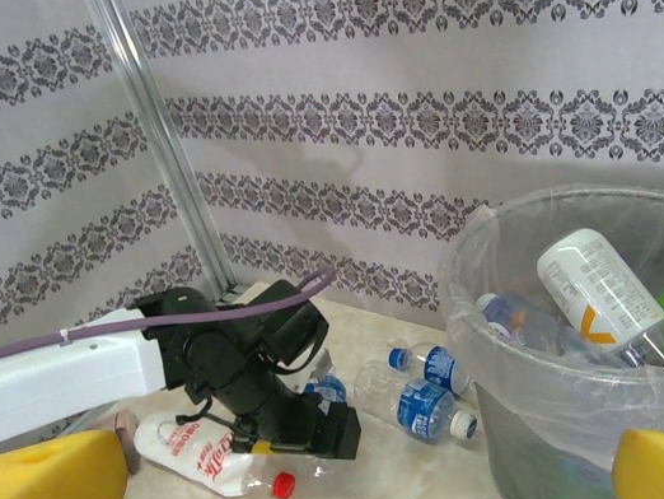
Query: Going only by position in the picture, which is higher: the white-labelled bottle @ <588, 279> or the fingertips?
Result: The white-labelled bottle @ <588, 279>.
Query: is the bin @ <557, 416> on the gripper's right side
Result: Yes.
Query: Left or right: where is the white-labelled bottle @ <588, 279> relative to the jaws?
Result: right
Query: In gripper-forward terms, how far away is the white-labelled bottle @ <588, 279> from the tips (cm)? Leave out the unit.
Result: 30.0
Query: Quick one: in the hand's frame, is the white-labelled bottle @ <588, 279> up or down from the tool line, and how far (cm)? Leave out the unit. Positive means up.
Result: -11.8
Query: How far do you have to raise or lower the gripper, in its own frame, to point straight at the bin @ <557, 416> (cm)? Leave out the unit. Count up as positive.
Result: -17.0
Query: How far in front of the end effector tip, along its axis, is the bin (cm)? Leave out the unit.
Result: 19.5
